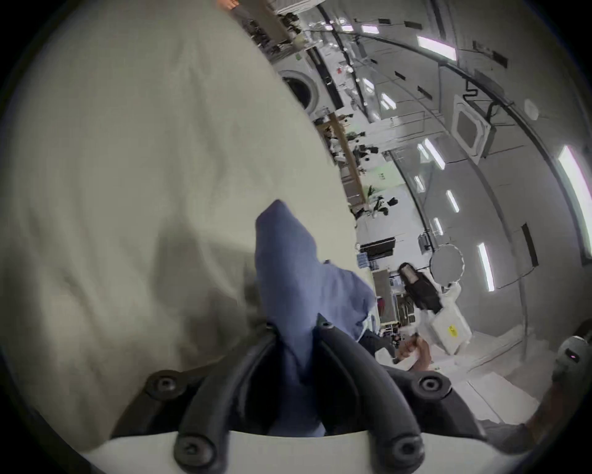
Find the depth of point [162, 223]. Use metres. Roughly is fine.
0.10 m

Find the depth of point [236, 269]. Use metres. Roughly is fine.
0.16 m

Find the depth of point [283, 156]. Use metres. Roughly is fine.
0.36 m

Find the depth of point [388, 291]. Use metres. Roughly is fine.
3.15 m

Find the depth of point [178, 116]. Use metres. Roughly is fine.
0.12 m

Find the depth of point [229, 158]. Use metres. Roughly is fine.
0.19 m

